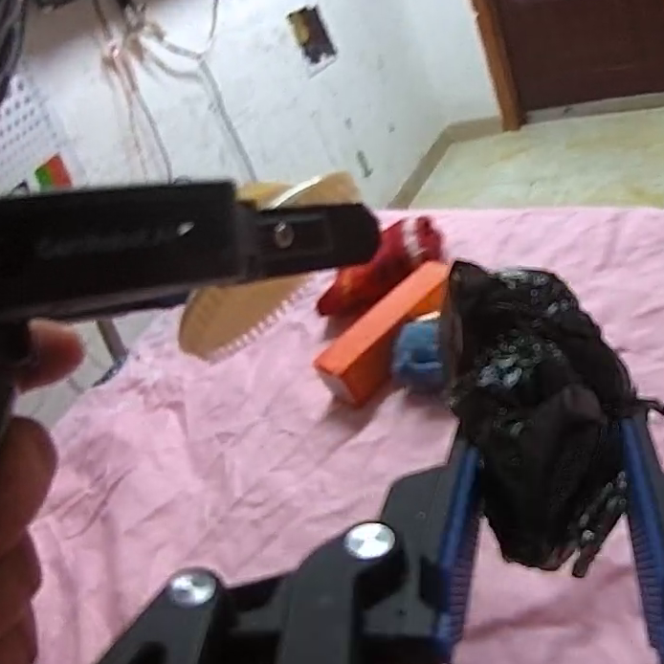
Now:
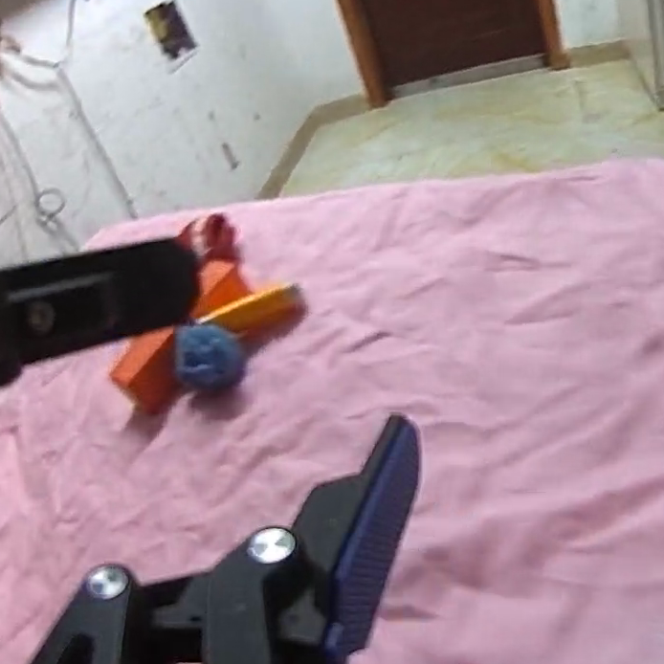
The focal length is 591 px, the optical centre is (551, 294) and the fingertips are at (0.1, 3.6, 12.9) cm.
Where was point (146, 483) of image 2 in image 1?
[354, 475]
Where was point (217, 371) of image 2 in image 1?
[443, 371]
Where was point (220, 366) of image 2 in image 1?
[444, 367]
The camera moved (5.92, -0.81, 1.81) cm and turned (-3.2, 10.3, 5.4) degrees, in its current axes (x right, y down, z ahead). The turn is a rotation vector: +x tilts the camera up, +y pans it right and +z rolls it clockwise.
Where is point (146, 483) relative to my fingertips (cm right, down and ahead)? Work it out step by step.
In image 1: (354, 475)
Lens distortion: too large to triangulate
Estimated depth: about 20.6 cm
Right of the camera: about -17.9 cm
Down from the camera: about 8.4 cm
Offset = (right, down, depth) - fingertips = (-17.9, 8.4, 20.6) - (0.1, 3.6, 12.9) = (-18.0, 4.8, 7.7) cm
Would the fingertips close on that exact spot? no
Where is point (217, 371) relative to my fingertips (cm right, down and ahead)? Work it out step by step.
In image 1: (443, 371)
Lens distortion: too large to triangulate
Estimated depth: about 23.1 cm
Right of the camera: about -14.8 cm
Down from the camera: about 3.5 cm
Offset = (right, down, depth) - fingertips = (-14.8, 3.5, 23.1) - (0.1, 3.6, 12.9) = (-14.9, -0.1, 10.2) cm
Would the fingertips close on that exact spot? no
